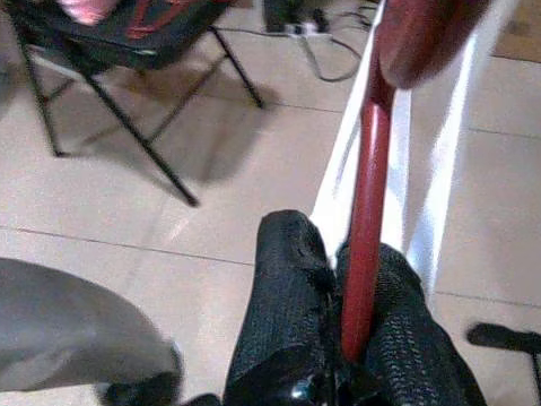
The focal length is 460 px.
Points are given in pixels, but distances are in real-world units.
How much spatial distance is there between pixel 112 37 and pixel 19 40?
0.245 metres

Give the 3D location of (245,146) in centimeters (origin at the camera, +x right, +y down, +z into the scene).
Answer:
(-6.5, -15.0, 123.6)

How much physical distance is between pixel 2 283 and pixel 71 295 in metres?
0.056

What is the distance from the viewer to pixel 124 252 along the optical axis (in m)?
1.028

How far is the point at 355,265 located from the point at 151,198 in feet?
3.645

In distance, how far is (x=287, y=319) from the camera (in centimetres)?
6.2

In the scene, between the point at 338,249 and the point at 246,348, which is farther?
the point at 338,249

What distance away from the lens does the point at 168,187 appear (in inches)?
45.35

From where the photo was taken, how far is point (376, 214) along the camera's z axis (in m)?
0.062

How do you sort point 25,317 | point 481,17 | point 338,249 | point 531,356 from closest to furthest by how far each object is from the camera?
point 481,17
point 338,249
point 25,317
point 531,356

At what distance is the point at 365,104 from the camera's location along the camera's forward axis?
65mm

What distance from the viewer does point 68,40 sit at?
3.087 ft

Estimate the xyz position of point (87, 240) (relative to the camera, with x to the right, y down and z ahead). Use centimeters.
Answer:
(-41.7, 8.7, 106.1)

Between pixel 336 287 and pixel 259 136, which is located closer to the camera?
pixel 336 287

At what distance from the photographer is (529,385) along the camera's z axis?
31.73 inches

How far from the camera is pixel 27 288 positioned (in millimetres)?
331

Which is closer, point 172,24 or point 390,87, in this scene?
point 390,87

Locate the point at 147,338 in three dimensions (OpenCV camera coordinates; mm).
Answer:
(-118, 131, 440)

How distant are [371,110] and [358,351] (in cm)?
3.4

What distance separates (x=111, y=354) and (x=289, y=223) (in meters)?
0.348

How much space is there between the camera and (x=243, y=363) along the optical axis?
0.199 feet

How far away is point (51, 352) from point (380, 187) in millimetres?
336

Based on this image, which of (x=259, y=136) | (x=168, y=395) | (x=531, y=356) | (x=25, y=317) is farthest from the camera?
(x=259, y=136)
